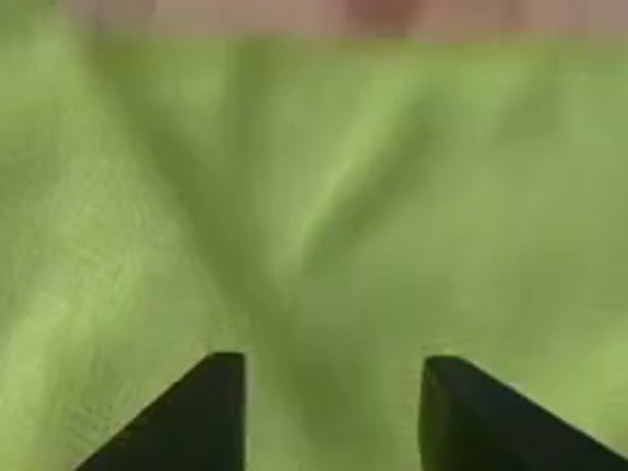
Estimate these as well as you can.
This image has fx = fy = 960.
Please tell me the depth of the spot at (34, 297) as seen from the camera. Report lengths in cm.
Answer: about 15.0 centimetres
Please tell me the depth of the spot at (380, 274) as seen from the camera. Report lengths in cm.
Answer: about 16.8 centimetres
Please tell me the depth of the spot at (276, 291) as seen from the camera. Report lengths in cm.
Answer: about 16.2 centimetres
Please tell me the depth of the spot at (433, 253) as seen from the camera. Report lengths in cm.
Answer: about 17.1 centimetres
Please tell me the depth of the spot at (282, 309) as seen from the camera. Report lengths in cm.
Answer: about 16.2 centimetres
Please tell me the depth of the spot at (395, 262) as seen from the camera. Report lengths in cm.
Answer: about 16.9 centimetres
